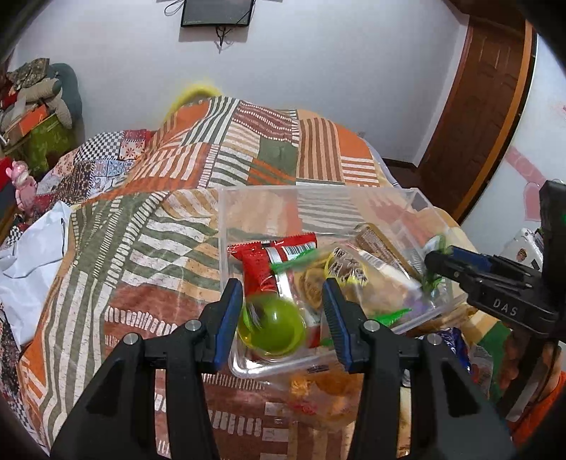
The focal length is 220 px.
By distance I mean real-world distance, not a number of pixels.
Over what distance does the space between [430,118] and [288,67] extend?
1.516 metres

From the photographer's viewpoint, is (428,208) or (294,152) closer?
(428,208)

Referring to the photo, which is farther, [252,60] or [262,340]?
[252,60]

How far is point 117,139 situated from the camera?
617mm

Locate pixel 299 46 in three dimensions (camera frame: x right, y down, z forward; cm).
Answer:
(10.1, -115.9, 101.8)

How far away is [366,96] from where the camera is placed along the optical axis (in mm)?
1375

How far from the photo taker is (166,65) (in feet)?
2.922

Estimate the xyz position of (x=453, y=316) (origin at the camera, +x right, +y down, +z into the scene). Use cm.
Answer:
(18.3, 9.3, 16.7)

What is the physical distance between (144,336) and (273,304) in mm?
133

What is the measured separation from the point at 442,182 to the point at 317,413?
221.8 centimetres

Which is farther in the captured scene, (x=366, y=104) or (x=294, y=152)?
(x=366, y=104)

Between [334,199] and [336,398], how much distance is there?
187 mm

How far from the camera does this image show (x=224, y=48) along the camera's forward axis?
92.9 cm

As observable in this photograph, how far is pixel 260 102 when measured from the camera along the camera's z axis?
1275 mm

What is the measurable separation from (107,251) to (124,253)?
0.083 ft

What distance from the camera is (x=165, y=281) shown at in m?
0.187

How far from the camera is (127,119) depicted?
1035mm

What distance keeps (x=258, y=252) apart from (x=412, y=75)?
2.027 metres

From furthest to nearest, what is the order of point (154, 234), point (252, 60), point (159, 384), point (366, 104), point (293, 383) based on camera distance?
point (366, 104) > point (252, 60) > point (154, 234) > point (159, 384) > point (293, 383)

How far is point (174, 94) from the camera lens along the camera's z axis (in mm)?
1051

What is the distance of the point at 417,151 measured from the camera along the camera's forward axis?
6.223 feet

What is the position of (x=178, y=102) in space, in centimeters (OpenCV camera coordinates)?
(-66.7, -80.8, 109.9)

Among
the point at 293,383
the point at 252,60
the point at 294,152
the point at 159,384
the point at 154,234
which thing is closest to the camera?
the point at 293,383
